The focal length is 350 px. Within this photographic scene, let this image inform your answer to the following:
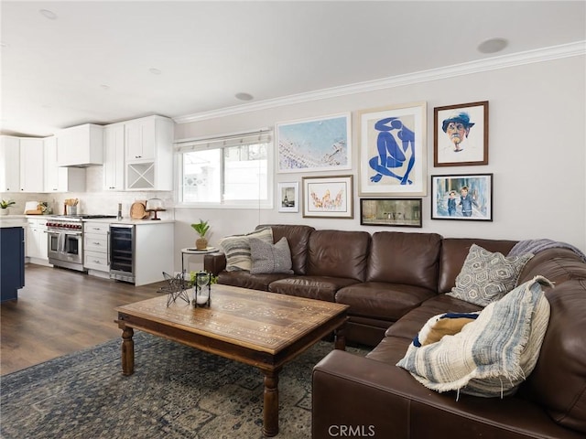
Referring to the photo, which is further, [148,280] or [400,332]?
[148,280]

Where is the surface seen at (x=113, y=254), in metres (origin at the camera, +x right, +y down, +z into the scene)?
(-2.72, 0.53, 5.28)

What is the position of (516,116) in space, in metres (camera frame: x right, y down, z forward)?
(2.03, -0.93, 3.17)

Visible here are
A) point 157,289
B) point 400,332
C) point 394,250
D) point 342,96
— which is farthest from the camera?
point 157,289

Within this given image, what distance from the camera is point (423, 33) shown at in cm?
275

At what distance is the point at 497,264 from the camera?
100 inches

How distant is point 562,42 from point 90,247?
6.45m

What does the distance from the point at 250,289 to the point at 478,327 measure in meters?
2.36

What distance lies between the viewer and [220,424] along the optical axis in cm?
184

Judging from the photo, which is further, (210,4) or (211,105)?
(211,105)

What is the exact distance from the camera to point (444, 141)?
3.46 m

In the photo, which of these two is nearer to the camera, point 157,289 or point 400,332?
point 400,332

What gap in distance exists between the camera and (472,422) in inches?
38.9

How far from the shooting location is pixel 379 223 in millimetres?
3840

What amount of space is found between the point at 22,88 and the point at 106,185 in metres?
2.12

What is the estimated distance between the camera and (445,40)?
2861mm

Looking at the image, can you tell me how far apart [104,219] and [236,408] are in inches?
178

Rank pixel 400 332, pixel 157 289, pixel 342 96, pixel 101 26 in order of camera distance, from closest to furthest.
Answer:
1. pixel 400 332
2. pixel 101 26
3. pixel 342 96
4. pixel 157 289

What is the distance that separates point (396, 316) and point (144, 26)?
292cm

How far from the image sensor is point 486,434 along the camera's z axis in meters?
0.96

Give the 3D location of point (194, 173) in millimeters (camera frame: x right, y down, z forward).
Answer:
(-1524, -716, 5410)

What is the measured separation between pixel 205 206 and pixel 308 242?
6.47 feet

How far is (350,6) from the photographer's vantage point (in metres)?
2.40
